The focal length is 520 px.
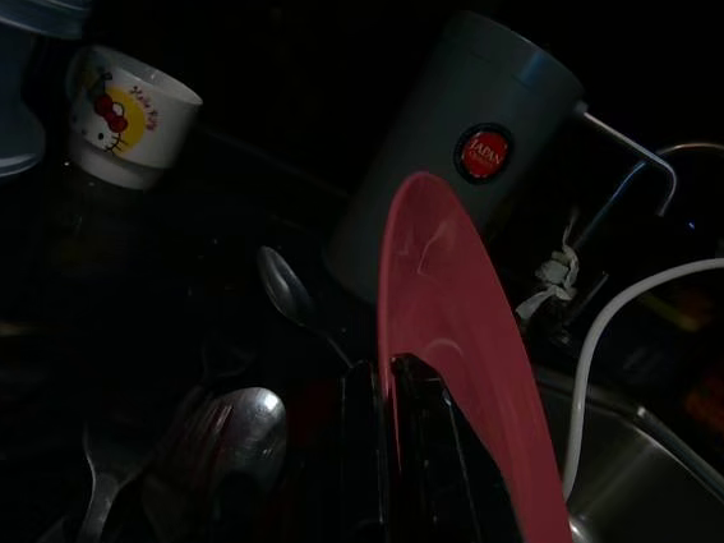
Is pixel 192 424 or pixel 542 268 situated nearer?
pixel 192 424

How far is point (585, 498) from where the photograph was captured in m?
0.68

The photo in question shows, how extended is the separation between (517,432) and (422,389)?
6.69 inches

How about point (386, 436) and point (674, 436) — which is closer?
point (386, 436)

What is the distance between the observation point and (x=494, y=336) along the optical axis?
24.1 centimetres

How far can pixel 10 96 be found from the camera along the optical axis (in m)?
0.33

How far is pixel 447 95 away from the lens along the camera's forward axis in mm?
403

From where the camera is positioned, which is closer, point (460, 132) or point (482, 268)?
point (482, 268)

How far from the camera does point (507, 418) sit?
24.0 centimetres

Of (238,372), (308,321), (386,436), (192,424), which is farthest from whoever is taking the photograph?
(308,321)

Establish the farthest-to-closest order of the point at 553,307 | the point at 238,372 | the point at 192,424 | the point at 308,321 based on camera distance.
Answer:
1. the point at 553,307
2. the point at 308,321
3. the point at 238,372
4. the point at 192,424

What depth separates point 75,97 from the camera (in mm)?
354

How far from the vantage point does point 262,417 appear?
209 millimetres

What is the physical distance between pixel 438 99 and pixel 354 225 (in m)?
0.12

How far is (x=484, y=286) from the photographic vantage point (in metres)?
0.23

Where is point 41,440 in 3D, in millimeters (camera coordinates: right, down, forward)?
(-104, 55, 165)

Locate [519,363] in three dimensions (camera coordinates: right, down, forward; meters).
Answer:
(0.074, 0.044, 0.244)

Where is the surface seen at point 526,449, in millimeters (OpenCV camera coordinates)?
(77, 83, 239)

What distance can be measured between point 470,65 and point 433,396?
1.177 ft

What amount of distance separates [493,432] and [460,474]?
168 millimetres

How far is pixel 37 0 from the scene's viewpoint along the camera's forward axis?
0.797ft

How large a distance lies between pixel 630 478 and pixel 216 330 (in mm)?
619

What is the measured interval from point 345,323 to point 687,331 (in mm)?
560
